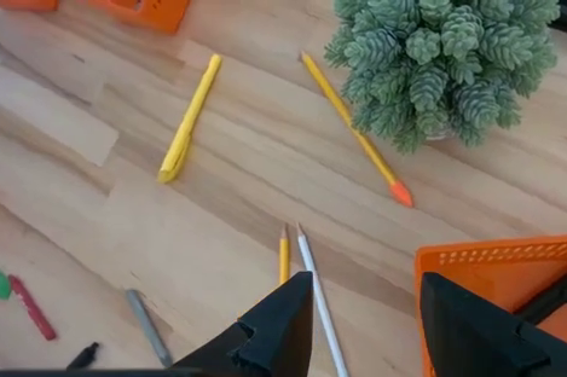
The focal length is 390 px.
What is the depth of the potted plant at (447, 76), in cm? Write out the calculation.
Physical span ≈ 11.8 cm
Edges: (349, 76), (542, 76)
Span in pixels = 542 - 349 = 193 px
Depth = focal length * physical span / span in pixels = 390 * 11.8 / 193 = 23.8 cm
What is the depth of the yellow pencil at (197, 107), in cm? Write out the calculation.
Physical span ≈ 13.7 cm
Edges: (163, 183), (220, 58)
Span in pixels = sqrt((220 - 163)^2 + (183 - 58)^2) = 137 px
Depth = focal length * physical span / span in pixels = 390 * 13.7 / 137 = 39.0 cm
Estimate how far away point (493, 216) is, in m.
0.312
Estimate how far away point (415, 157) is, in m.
0.333
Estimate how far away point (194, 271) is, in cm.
36.7
